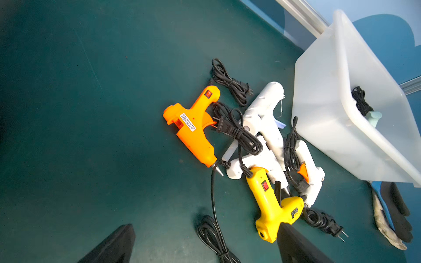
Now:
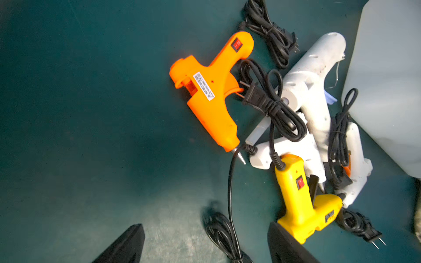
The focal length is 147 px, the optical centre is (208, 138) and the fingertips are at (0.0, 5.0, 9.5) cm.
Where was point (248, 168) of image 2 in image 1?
[226, 180]
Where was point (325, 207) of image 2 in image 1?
[289, 205]
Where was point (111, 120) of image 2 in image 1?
[121, 149]
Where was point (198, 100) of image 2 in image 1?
[184, 131]
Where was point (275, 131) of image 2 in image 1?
[242, 150]
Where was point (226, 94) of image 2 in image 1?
[204, 126]
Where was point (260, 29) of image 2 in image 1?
[224, 82]
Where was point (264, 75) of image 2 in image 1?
[229, 111]
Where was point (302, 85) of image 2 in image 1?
[256, 117]
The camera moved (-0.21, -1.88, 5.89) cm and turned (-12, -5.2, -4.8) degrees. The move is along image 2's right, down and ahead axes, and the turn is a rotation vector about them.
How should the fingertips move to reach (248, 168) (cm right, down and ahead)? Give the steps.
In image 1: (226, 180)
Lens distortion: small
Without the rotation = (226, 180) rotated by (12, 5.2, 4.8) degrees = (237, 150)
Shift in y = 150 - 168 = -18 px
Pixels from centre = 150 - 138 = 12 px
Depth = (focal length × move down - pixels from centre × move ahead) / shift = (147 × (-1.88) - 12 × 5.89) / (-18) = (-276.36 - 70.68) / (-18) = -347.04 / (-18) = 19.3 cm
Right of the camera ≈ 5.3 cm
Down from the camera ≈ 3.6 cm
From the fingertips = (right, down, depth) - fingertips = (5.3, 3.6, 19.3) - (0.0, 5.0, 9.5) = (5.3, -1.4, 9.8) cm
If I closed now, would that point be between the fingertips? no
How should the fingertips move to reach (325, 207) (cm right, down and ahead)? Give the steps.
In image 1: (289, 205)
Lens distortion: small
Without the rotation = (289, 205) rotated by (12, 5.2, 4.8) degrees = (296, 180)
Shift in x = 296 - 325 = -29 px
Pixels from centre = 296 - 208 = 88 px
Depth = (focal length × move right - pixels from centre × move ahead) / shift = (147 × (-0.21) - 88 × 5.89) / (-29) = (-30.87 - 518.32) / (-29) = -549.19 / (-29) = 18.9 cm
Right of the camera ≈ 15.1 cm
Down from the camera ≈ 8.2 cm
From the fingertips = (right, down, depth) - fingertips = (15.1, 8.2, 18.9) - (0.0, 5.0, 9.5) = (15.1, 3.2, 9.4) cm
If I closed now, would that point be between the fingertips? no
